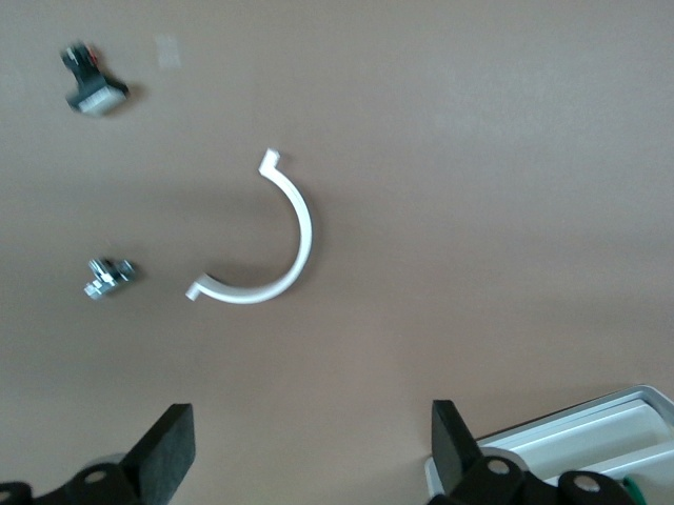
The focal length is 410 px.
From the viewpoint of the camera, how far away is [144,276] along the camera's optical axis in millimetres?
484

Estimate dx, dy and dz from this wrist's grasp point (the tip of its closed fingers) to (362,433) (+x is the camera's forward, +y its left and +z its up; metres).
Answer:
(0.360, -0.039, -0.166)

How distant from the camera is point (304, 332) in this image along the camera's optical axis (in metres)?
0.49

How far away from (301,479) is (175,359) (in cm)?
23.5

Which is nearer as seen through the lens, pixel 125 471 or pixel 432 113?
pixel 125 471

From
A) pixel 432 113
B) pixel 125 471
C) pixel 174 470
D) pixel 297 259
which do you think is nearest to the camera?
pixel 125 471

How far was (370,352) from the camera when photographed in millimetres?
492

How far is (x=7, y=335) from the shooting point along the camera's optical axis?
51.8 cm

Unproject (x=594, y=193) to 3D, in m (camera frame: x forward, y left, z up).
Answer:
(0.424, -0.266, 0.067)

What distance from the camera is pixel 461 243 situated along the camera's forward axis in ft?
1.47

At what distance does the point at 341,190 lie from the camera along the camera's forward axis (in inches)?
17.38

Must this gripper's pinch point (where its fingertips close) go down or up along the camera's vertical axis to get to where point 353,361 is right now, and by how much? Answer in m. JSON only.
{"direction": "down", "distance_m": 0.065}

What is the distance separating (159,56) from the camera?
16.42 inches

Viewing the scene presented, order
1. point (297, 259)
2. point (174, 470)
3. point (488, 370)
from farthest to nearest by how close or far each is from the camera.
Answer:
point (488, 370) > point (297, 259) > point (174, 470)

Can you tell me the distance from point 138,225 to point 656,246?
574 millimetres

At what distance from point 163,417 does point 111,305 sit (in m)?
0.42

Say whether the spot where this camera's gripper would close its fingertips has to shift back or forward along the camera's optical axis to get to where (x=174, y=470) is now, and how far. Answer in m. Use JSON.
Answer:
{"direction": "back", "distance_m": 0.031}

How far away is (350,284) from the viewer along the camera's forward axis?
470mm

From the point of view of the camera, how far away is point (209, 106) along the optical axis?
42.7cm

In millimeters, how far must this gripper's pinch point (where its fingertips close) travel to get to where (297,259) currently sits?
294

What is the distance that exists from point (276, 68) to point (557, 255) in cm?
35.9

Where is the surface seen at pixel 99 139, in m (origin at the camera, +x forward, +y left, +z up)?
(0.444, 0.264, 0.129)

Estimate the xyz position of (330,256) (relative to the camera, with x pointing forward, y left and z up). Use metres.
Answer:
(0.462, 0.011, 0.001)

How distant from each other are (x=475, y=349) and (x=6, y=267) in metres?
0.57

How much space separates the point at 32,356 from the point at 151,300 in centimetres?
18.9

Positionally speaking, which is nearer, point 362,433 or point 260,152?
point 260,152

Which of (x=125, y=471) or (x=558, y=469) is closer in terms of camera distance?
(x=125, y=471)
